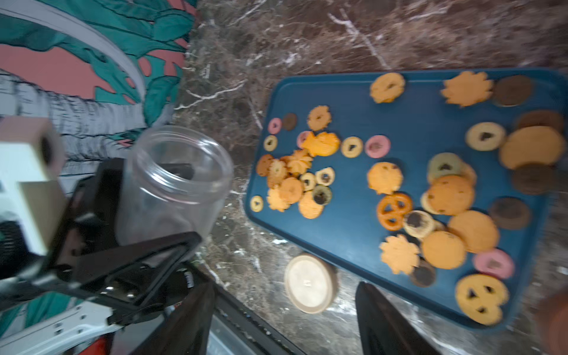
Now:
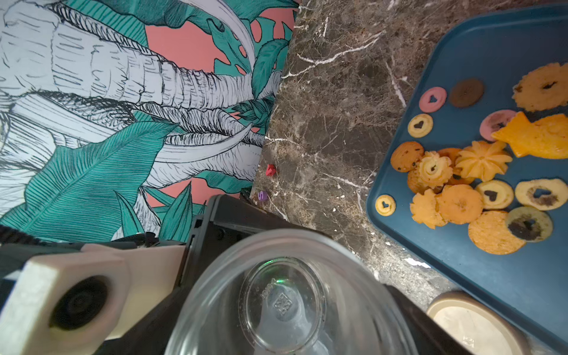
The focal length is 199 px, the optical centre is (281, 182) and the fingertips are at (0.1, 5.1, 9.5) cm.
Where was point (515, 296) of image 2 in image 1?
[323, 241]
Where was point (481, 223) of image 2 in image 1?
[303, 200]
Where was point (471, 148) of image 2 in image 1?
[293, 154]
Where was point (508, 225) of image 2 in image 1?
[313, 198]
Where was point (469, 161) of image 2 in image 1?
[292, 162]
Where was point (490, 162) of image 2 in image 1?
[301, 161]
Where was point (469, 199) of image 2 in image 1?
[295, 186]
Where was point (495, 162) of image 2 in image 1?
[304, 161]
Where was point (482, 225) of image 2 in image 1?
[304, 202]
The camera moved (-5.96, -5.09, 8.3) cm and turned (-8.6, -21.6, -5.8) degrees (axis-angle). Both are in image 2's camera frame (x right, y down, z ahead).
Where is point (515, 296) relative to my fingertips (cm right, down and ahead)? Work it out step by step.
Same point in image 1: (323, 241)
Lens distortion: small
With the camera's turn undone = (323, 241) rotated by (8.6, 21.6, 5.8) degrees = (403, 225)
Disparity in x = 403 - 515 = -112 px
Pixels from centre = 403 - 281 = 122 px
Depth = (focal length × move right - pixels from centre × move ahead) / disparity = (199 × (-5.96) - 122 × 8.3) / (-112) = (-1186.04 - 1012.6) / (-112) = -2198.64 / (-112) = 19.6 cm
Right of the camera ≈ 23.2 cm
Down from the camera ≈ 10.5 cm
From the fingertips = (right, down, depth) - fingertips = (23.2, 10.5, 19.6) - (0.1, 5.1, 9.5) = (23.1, 5.4, 10.1) cm
Would the fingertips close on that exact spot? no
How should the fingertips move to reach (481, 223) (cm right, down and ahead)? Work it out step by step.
Same point in image 1: (303, 200)
Lens distortion: small
With the camera's turn undone = (303, 200) rotated by (8.6, 21.6, 5.8) degrees = (385, 177)
Disparity in x = 385 - 481 = -96 px
Pixels from centre = 385 - 281 = 104 px
Depth = (focal length × move right - pixels from centre × move ahead) / disparity = (199 × (-5.96) - 104 × 8.3) / (-96) = (-1186.04 - 863.2) / (-96) = -2049.24 / (-96) = 21.3 cm
Right of the camera ≈ 21.5 cm
Down from the camera ≈ 4.1 cm
From the fingertips = (right, down, depth) - fingertips = (21.5, 4.1, 21.3) - (0.1, 5.1, 9.5) = (21.4, -1.0, 11.8) cm
Would the fingertips close on that exact spot? no
